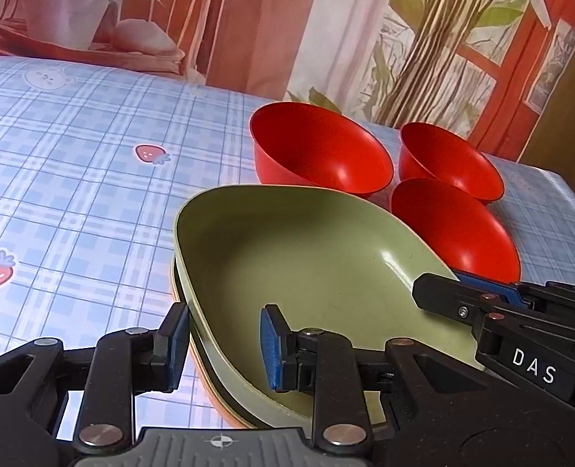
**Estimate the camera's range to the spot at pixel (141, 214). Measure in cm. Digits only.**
27.3

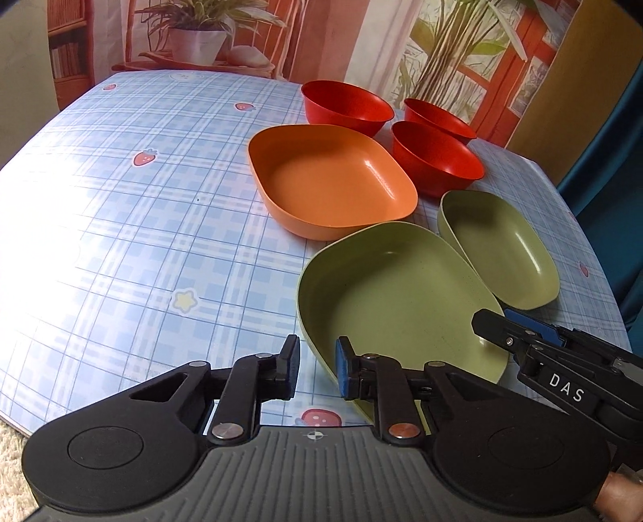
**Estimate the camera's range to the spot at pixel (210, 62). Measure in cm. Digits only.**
47.7

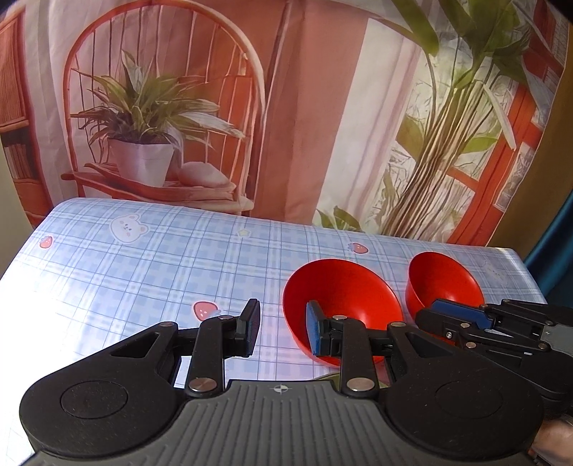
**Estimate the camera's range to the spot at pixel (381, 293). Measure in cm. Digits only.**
24.3

